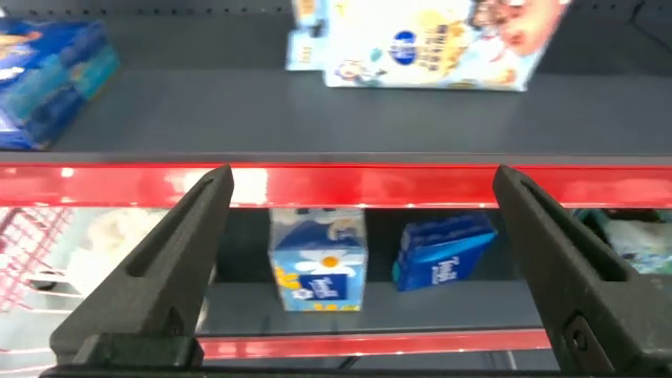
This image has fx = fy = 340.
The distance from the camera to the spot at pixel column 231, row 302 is 625 mm.
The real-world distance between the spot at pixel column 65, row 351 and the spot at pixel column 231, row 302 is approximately 608 mm.
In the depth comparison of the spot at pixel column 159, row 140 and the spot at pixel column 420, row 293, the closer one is the spot at pixel column 159, row 140.
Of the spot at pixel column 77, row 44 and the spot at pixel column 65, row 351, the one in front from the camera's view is the spot at pixel column 65, row 351.
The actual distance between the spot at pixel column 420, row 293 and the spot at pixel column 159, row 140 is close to 514 mm.
